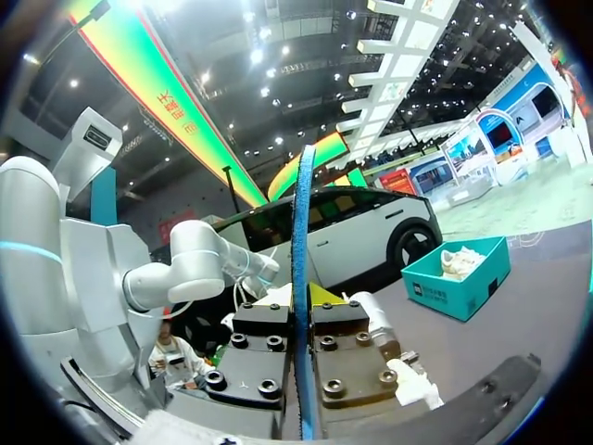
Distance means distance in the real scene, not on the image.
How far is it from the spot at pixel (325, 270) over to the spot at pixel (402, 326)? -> Approximately 2.09 m.
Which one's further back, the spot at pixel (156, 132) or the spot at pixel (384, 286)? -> The spot at pixel (156, 132).
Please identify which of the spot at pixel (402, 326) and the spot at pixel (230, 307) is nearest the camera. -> The spot at pixel (402, 326).
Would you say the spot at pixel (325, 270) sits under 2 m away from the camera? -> No.
